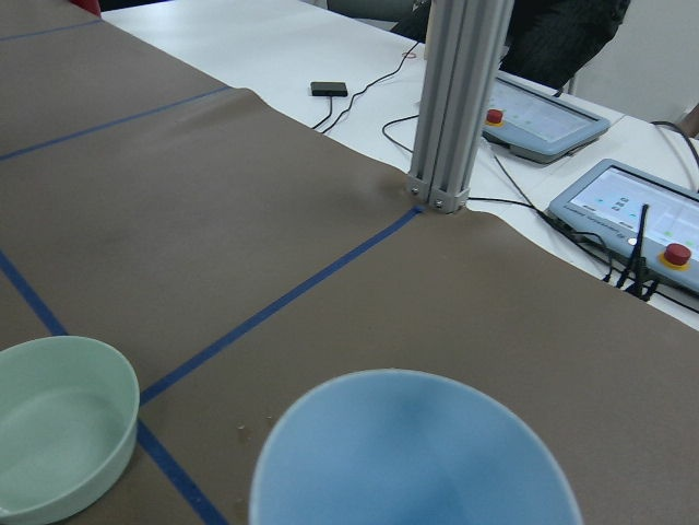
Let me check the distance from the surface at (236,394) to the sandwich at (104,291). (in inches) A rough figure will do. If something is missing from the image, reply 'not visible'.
not visible
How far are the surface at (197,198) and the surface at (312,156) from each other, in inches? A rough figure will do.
6
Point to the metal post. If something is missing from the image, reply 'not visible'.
(459,98)
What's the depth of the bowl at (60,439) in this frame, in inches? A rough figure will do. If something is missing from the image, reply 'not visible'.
12
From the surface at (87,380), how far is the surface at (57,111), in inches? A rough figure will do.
16
